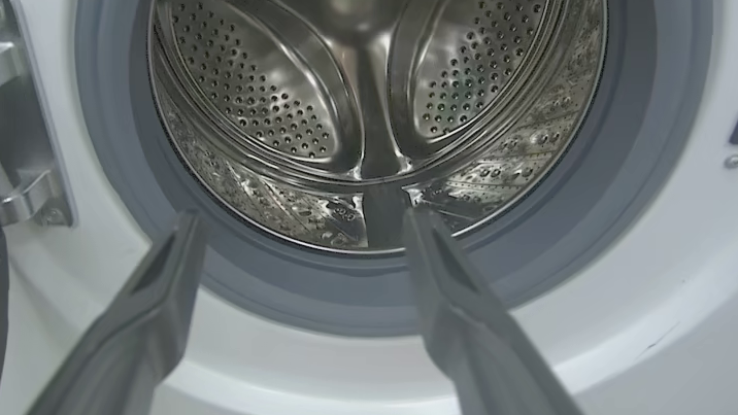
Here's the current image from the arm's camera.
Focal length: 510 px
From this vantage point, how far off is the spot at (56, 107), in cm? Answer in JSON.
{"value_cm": 27.6}

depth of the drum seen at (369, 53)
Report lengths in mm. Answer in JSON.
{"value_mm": 688}

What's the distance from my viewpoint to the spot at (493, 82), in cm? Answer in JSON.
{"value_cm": 73.3}

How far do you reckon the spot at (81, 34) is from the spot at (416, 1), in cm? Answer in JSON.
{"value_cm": 49.4}

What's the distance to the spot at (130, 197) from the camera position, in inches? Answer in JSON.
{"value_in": 12.2}

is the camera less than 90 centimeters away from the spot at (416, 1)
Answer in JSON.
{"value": true}

